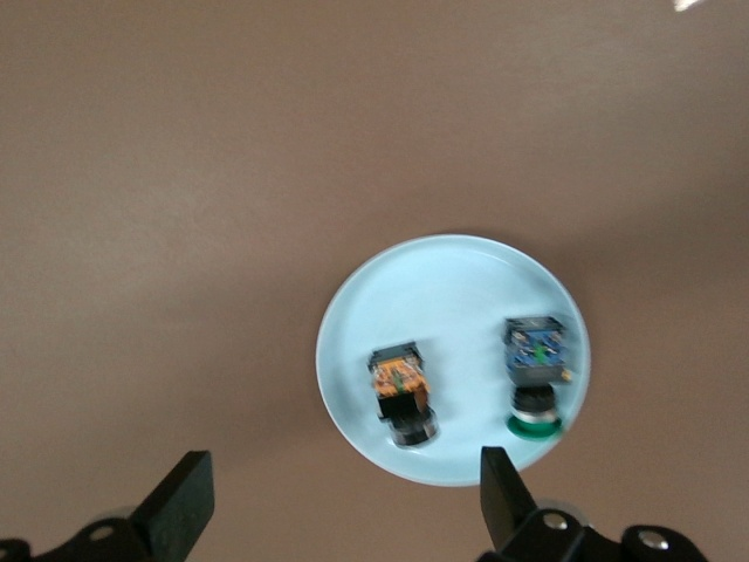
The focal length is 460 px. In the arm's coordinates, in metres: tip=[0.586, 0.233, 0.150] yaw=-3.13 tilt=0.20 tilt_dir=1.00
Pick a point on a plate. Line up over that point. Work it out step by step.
Plate: pixel (442, 292)
Spot straight below the gripper: (388, 316)
Offset right in the picture ~ 0.038 m
Offset up in the picture ~ 0.018 m
Picture right, in the arm's axes = (cos(yaw), sin(yaw)) = (cos(-3.13), sin(-3.13)) = (-1.000, -0.012)
Picture up, in the arm's axes = (-sin(yaw), cos(yaw)) = (0.012, -1.000)
Move = offset right * picture right + offset up * picture up = 0.038 * (-1.000, -0.012) + 0.018 * (0.012, -1.000) = (-0.038, -0.018) m
New position = tip + move = (0.586, 0.233) + (-0.038, -0.018) = (0.548, 0.215) m
Length of the move = sqrt((-0.038)**2 + (-0.018)**2) = 0.042 m
Lined up to begin with (within 0.02 m)? 0.042 >= 0.02, so no
